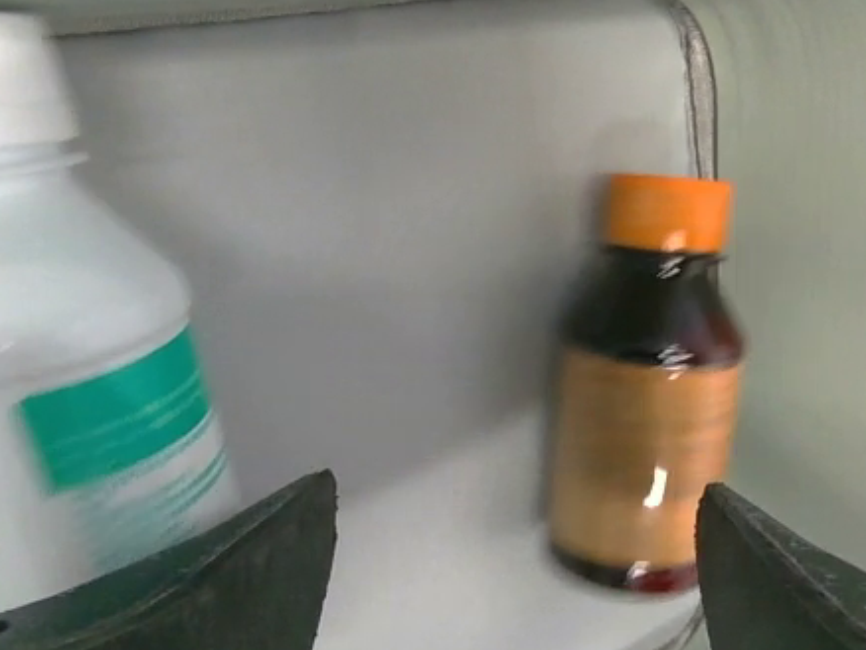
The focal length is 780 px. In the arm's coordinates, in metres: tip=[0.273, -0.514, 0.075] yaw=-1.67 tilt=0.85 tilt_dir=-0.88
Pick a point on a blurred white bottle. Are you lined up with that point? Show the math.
Blurred white bottle: at (54, 358)
Spot straight below the gripper: (398, 425)
Offset right in the image ≈ -0.071 m
Offset up in the image ≈ 0.037 m
Image right, in the arm's axes = (cos(yaw), sin(yaw)) = (cos(-1.67), sin(-1.67)) = (-0.099, -0.995)
Image up, in the arm's axes = (-sin(yaw), cos(yaw)) = (0.995, -0.099)
Move = offset right × image right + offset up × image up = -0.071 × (-0.099, -0.995) + 0.037 × (0.995, -0.099) = (0.044, 0.067) m
Target = tip + move = (0.273, -0.514) + (0.044, 0.067) = (0.317, -0.447) m
Length of the move = √(0.044² + 0.067²) = 0.080 m
Lined up (within 0.02 m)? 0.080 ≥ 0.02, so no
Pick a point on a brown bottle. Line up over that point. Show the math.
Brown bottle: at (645, 398)
Spot straight below the gripper: (398, 425)
Offset right in the image ≈ 0.044 m
Offset up in the image ≈ 0.007 m
Image right, in the arm's axes = (cos(yaw), sin(yaw)) = (cos(-1.67), sin(-1.67)) = (-0.099, -0.995)
Image up, in the arm's axes = (-sin(yaw), cos(yaw)) = (0.995, -0.099)
Move = offset right × image right + offset up × image up = 0.044 × (-0.099, -0.995) + 0.007 × (0.995, -0.099) = (0.003, -0.044) m
Target = tip + move = (0.273, -0.514) + (0.003, -0.044) = (0.276, -0.558) m
Length of the move = √(0.003² + (-0.044)²) = 0.044 m
Already lined up (within 0.02 m)? 0.044 ≥ 0.02, so no
